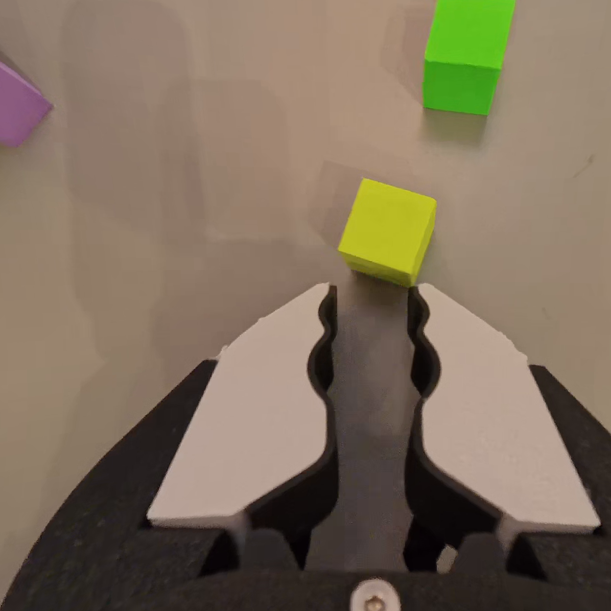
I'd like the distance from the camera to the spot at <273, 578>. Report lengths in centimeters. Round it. Approximately 5 cm.
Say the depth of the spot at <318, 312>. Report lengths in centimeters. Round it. Roughly 11 cm from the viewpoint.
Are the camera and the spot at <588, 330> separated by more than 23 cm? No.
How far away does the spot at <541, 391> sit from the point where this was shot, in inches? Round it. 3 in from the camera.
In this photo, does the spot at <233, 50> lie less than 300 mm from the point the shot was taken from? Yes.
